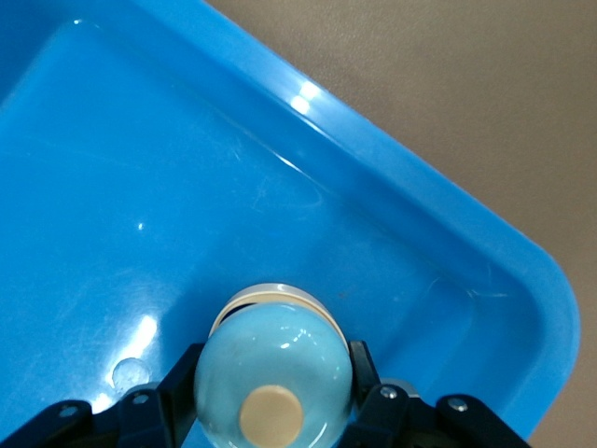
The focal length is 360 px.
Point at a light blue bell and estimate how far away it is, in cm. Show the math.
Pixel: (273, 383)
Edge pixels: (197, 365), (352, 365)
Span in pixels = 352 − 197 = 155 px
Actual span ≈ 5.5 cm
Distance = focal length × actual span / span in pixels = 360 × 5.5 / 155 = 12.8 cm
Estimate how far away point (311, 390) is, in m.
0.119
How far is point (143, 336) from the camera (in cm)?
15.5
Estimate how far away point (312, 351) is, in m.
0.122
